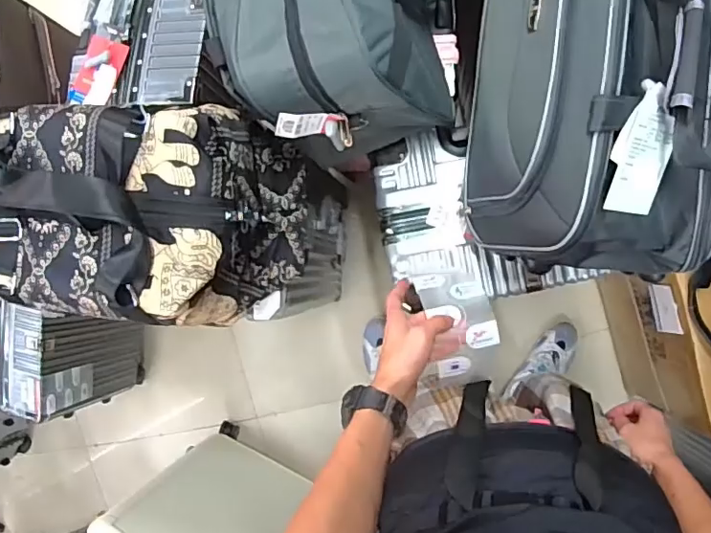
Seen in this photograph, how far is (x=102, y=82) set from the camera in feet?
2.921

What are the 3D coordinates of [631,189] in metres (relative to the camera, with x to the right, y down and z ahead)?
(0.267, -0.074, 0.525)

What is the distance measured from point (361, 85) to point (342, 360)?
975 millimetres

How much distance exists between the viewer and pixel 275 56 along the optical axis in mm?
596

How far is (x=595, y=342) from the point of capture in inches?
57.04

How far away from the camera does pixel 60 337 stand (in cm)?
108.3

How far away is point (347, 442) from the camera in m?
0.569

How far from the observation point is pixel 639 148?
0.508 meters

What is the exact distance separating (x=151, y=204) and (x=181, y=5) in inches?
19.21

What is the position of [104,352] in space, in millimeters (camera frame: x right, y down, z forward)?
(-584, 201, 1258)

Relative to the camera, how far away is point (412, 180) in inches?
33.77

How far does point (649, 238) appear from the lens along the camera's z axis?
554 millimetres

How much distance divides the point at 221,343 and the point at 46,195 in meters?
1.003

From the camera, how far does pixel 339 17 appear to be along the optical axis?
1.898 ft

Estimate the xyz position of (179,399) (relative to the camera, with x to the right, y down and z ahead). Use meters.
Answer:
(-0.489, 0.359, 1.531)
